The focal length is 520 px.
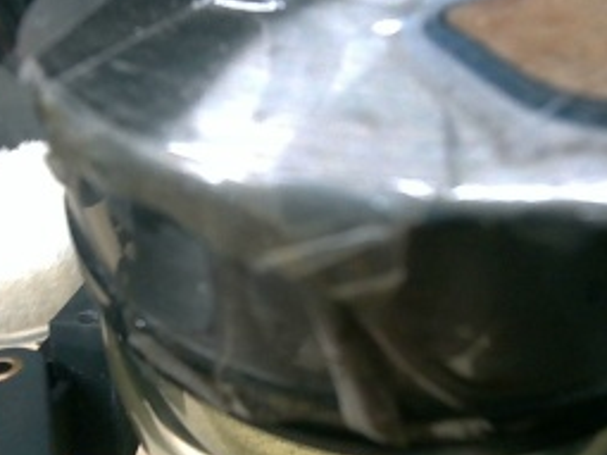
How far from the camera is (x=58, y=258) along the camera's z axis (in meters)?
0.125

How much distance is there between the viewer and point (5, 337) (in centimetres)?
12.3

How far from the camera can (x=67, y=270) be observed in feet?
0.420

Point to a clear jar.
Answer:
[370, 244]

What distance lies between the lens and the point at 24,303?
0.414ft
